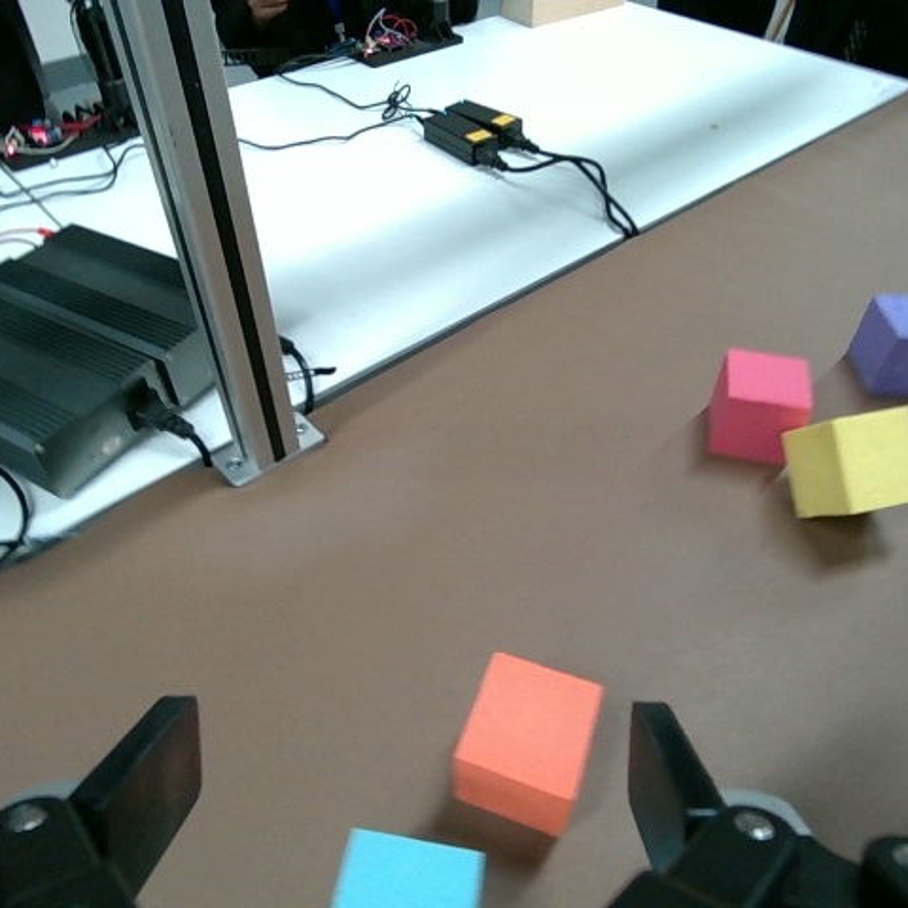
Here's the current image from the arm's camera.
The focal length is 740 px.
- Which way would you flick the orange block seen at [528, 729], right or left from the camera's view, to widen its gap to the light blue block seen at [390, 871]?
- right
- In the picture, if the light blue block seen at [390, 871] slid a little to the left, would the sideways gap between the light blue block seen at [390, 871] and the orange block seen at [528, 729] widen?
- yes
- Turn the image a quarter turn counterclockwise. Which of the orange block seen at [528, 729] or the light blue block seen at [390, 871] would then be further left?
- the orange block
